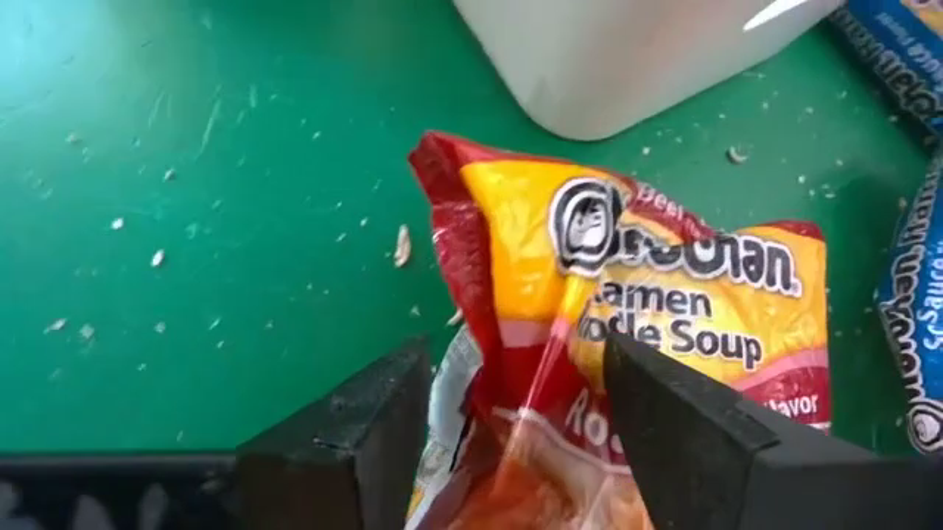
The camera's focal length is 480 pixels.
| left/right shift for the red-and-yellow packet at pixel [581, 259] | 1.1 centimetres to the right |
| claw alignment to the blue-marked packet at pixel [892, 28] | 14.3 centimetres to the right and 7.9 centimetres up |
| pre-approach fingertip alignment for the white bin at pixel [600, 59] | 2.2 centimetres to the right and 6.4 centimetres up |
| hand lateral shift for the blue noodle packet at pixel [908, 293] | 11.9 centimetres to the right |
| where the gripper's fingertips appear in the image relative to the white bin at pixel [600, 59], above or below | below |
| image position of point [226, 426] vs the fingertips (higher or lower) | lower |
